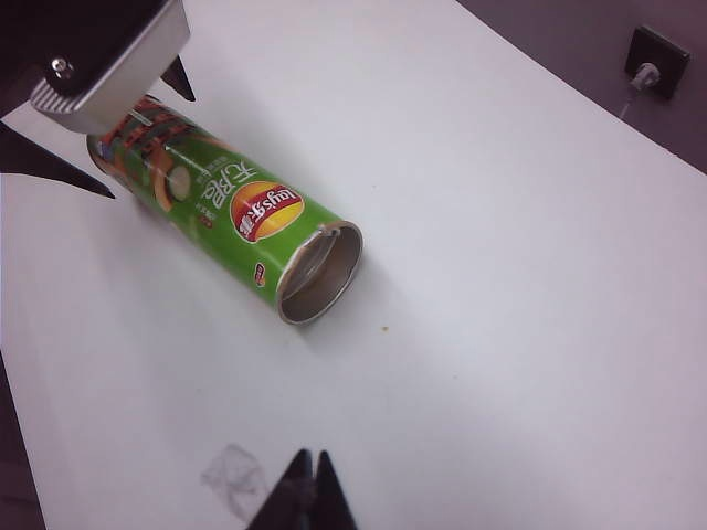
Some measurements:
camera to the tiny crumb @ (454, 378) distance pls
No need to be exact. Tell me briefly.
Approximately 295 millimetres.
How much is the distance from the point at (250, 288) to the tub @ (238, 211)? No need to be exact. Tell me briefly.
My estimate is 45 millimetres.
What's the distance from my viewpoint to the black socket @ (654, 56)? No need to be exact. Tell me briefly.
Estimated at 753 millimetres.
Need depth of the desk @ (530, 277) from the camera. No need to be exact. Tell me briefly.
Somewhere near 314 millimetres.
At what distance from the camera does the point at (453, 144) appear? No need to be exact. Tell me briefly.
Somewhere near 372 millimetres.
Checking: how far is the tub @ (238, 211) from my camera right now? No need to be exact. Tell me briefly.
Looks like 288 millimetres.
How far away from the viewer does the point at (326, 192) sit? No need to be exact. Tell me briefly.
Close to 375 millimetres.
